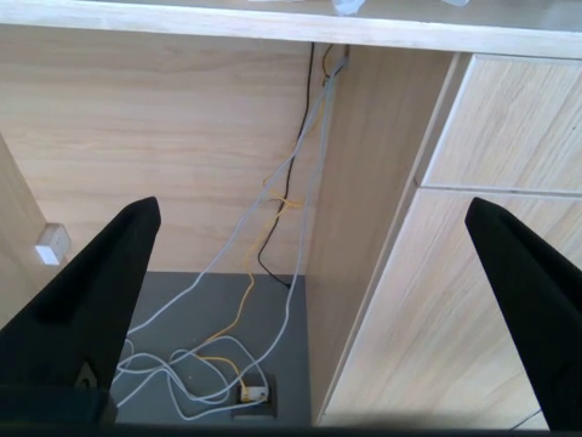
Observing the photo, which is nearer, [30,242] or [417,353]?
[417,353]

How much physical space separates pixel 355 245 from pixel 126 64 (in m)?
0.573

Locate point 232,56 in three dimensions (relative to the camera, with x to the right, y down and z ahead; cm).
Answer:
(-11.3, -31.1, 78.7)

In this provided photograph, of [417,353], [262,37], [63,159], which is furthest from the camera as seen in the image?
[63,159]

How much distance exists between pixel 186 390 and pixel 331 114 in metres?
0.762

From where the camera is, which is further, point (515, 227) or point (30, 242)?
point (30, 242)

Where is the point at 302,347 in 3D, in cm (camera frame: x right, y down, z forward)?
(3.2, 35.8, 110.7)

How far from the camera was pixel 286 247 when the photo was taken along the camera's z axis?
1.160 metres

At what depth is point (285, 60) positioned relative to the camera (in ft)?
2.587

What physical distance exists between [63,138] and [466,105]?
887 millimetres

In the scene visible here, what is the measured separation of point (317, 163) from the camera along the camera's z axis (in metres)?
0.948

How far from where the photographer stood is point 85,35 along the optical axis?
76.2cm

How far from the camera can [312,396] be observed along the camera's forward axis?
0.980 meters

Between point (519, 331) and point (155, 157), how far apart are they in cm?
94.4

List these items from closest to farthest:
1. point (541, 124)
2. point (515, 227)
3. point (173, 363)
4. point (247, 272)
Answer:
point (515, 227) < point (541, 124) < point (173, 363) < point (247, 272)

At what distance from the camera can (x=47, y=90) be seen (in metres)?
0.831

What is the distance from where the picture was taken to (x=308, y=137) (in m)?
0.899

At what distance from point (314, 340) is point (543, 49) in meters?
0.836

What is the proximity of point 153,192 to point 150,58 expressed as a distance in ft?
1.161

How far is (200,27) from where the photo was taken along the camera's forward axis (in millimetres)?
275

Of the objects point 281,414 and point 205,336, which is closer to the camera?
point 281,414

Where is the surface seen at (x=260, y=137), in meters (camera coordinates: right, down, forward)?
(-0.069, -0.178, 0.912)

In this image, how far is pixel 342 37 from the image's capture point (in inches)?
10.97
